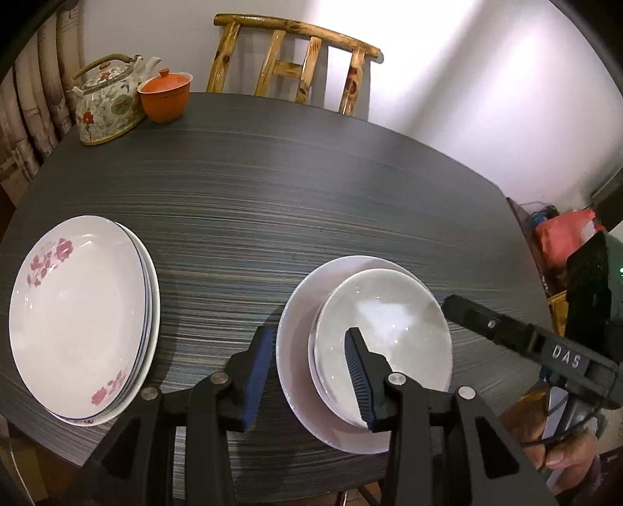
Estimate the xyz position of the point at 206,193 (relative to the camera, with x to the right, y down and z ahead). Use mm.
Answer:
(-113, -85, 242)

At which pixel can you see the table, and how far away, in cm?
[312,175], 29.9 cm

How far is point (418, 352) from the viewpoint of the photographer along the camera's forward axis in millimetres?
158

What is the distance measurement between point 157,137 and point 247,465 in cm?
41.0

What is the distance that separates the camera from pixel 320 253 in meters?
0.251

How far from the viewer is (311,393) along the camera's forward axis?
0.129 metres

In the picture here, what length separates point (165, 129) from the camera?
271 mm

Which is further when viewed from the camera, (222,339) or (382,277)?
(222,339)

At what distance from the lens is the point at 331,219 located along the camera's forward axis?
0.275m

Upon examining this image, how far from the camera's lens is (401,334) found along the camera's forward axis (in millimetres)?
165

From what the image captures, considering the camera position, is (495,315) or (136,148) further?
(136,148)

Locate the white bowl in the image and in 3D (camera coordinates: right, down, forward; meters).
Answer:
(384, 323), at (0.057, 0.040, 0.168)

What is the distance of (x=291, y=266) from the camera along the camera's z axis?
0.234 m

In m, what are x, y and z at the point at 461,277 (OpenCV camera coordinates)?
(0.232, 0.013, 0.308)

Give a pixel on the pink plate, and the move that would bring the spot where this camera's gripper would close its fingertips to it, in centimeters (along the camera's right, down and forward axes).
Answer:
(296, 350), offset (-0.6, 1.4, 0.7)

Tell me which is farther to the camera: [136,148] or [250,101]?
[250,101]

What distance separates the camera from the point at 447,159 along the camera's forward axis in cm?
49.3

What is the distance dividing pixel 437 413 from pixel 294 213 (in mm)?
237

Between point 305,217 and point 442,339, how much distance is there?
18.8 cm

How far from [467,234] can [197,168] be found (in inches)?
17.50
